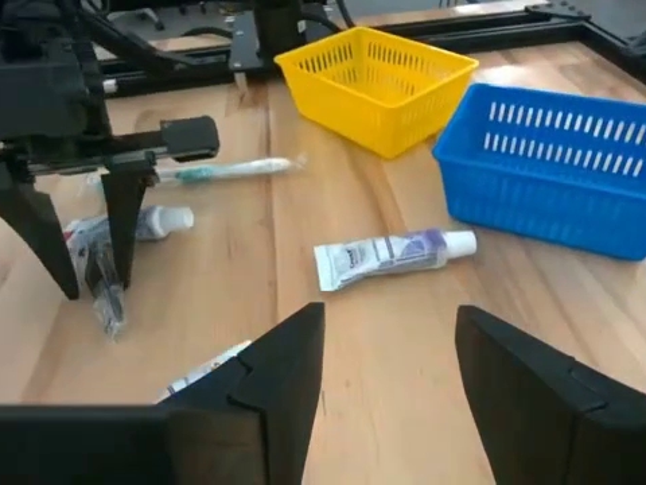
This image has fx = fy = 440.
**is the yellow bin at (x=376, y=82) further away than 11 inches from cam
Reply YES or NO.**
YES

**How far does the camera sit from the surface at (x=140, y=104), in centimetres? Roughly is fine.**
That's 49 centimetres.

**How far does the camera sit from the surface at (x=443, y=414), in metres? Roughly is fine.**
Somewhere near 0.21 metres.

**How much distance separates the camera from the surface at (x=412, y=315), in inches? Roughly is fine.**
Its depth is about 10 inches.

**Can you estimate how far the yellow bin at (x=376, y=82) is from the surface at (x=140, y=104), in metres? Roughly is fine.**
That's roughly 0.25 metres.

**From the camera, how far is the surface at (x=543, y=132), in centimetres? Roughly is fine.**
The surface at (x=543, y=132) sits about 32 centimetres away.

